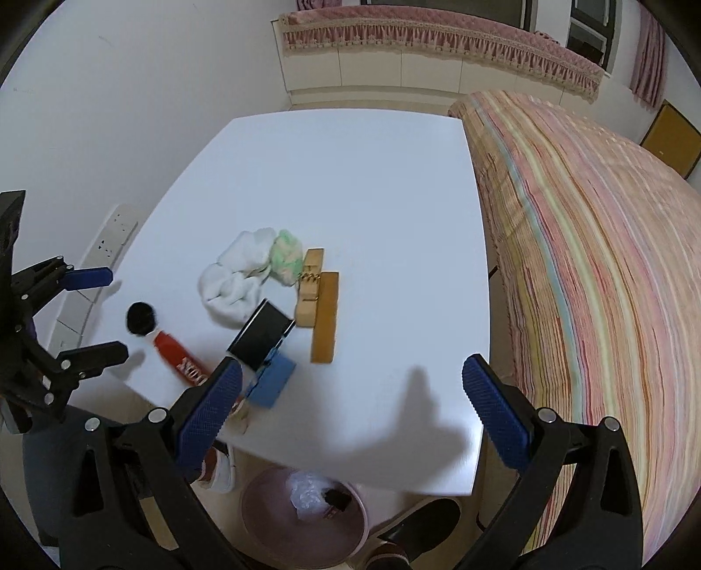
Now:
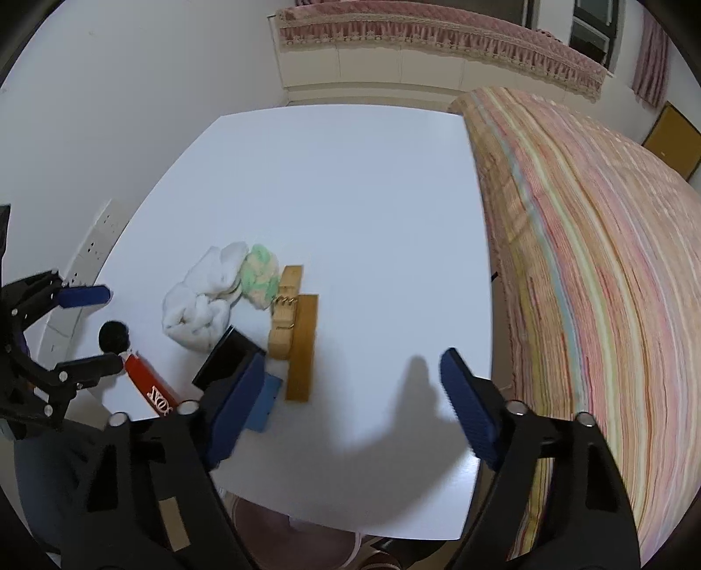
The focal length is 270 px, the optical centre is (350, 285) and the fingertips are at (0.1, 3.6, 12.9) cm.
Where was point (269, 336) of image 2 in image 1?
[296, 307]
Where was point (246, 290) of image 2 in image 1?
[275, 268]
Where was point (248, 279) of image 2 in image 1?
[277, 259]
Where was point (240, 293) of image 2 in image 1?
[269, 271]
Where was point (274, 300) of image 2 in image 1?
[300, 277]
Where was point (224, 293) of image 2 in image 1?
[256, 271]
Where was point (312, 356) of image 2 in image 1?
[335, 323]
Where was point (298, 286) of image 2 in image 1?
[320, 265]
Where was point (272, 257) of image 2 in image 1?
[297, 241]
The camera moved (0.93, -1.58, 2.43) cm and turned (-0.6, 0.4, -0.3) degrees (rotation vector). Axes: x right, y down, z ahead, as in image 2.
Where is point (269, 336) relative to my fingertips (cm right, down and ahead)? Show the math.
Match in image 1: (296, 307)
Lens distortion: small
Without the rotation = (296, 307) rotated by (0.6, -0.4, 0.3) degrees = (294, 304)
Parallax in y = 304 - 336 = -32 px
Pixels from centre = 304 - 285 = 19 px
Depth = (focal length · move down - pixels from centre · move ahead) / parallax = (270 · (-1.58) - 19 · 2.43) / (-32) = (-426.6 - 46.17) / (-32) = -472.77 / (-32) = 14.8 cm
Right of the camera ≈ -4.7 cm
Down from the camera ≈ 2.9 cm
From the fingertips = (right, down, depth) - fingertips = (-4.7, 2.9, 14.8) - (0.1, 3.6, 12.9) = (-4.8, -0.7, 1.9) cm
If I closed now, would that point be between the fingertips? no
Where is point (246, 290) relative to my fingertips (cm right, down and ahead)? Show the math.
Match in image 1: (275, 268)
Lens distortion: too large to triangulate
Depth by eye ≈ 14.6 cm
Right of the camera ≈ -6.0 cm
Down from the camera ≈ 0.3 cm
From the fingertips = (right, down, depth) - fingertips = (-6.0, 0.3, 14.6) - (0.1, 3.6, 12.9) = (-6.1, -3.3, 1.7) cm
If I closed now, would that point be between the fingertips? no
